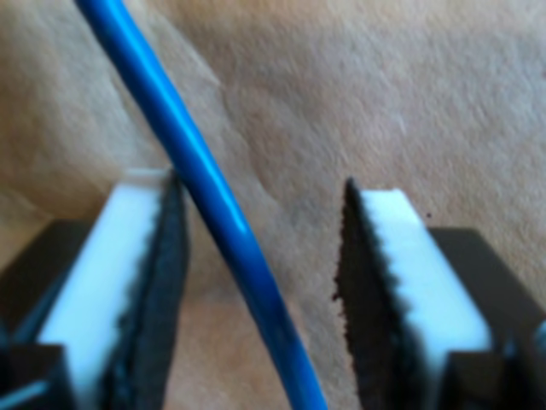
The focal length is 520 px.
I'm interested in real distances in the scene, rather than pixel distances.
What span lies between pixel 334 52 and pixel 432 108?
23 millimetres

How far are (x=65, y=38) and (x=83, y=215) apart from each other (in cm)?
3.5

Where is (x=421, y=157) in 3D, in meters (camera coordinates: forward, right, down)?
(0.107, 0.029, -0.009)

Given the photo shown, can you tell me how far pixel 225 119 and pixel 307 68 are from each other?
0.060 ft

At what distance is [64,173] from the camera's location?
0.104m

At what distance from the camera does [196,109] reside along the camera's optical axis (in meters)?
0.103

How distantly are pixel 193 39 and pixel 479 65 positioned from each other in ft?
0.184

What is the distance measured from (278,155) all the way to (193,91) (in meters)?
0.021

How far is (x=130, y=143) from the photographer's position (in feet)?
0.341

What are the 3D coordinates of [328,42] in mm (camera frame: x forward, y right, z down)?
(98, 9, -30)

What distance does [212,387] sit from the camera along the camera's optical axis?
0.118m

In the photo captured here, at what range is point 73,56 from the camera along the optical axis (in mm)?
99

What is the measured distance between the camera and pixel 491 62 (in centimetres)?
10.3

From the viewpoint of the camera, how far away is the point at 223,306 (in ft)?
0.371

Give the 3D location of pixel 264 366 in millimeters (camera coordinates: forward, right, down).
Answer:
(118, -3, 37)

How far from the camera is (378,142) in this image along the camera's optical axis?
0.106 m

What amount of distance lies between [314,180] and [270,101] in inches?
0.72

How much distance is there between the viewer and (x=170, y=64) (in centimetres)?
10.1
